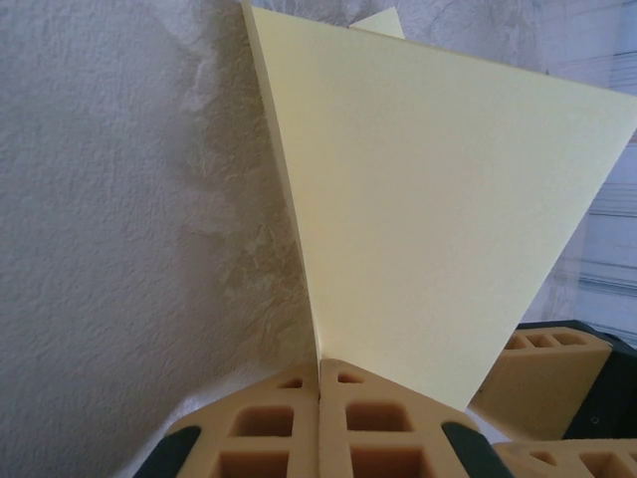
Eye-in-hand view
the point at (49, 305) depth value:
0.068 meters
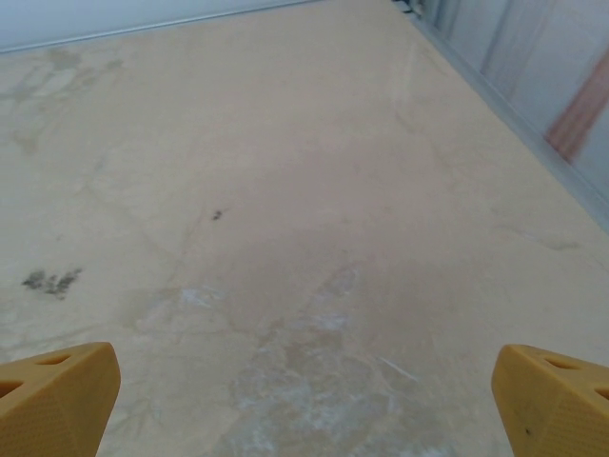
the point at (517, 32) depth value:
0.333 meters
